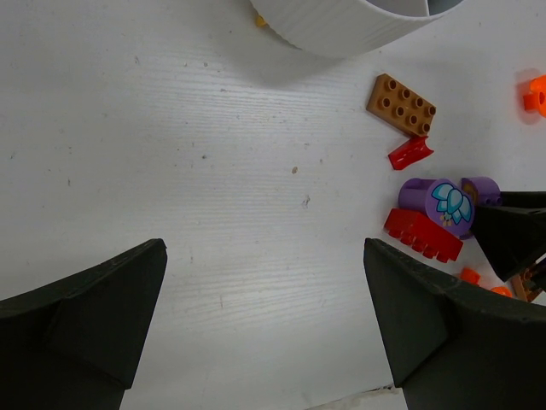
(1) am i left of the red brick @ (421,236)
Return a boolean.
Solution: true
(2) How far away from the fingertips is the brown plate @ (401,104)? Tell me briefly.
Solution: It measures 20.4 centimeters.
(3) The red brick @ (421,236) — how far ahead of the fingertips along the approach axis? Tell me briefly.
Solution: I'd say 7.6 centimeters.
